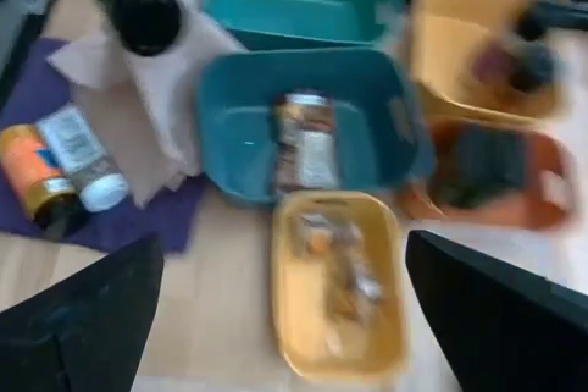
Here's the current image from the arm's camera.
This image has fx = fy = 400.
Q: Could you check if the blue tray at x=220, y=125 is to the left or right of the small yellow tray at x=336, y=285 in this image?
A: left
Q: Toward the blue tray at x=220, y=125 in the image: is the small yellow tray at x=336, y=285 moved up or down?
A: up
